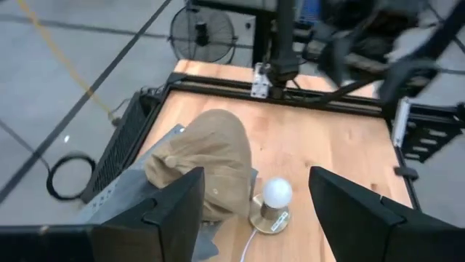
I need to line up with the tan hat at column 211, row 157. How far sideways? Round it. 5 cm to the left or so.
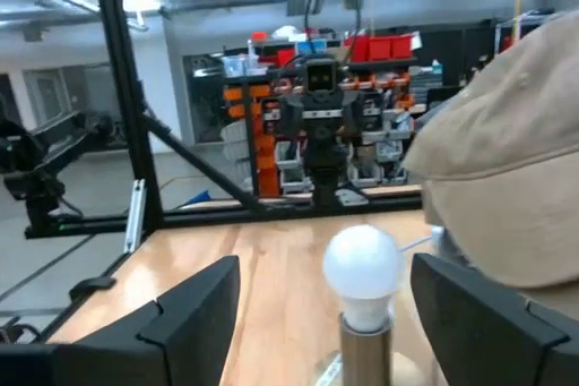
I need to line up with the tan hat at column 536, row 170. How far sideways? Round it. 13 cm to the right or so.
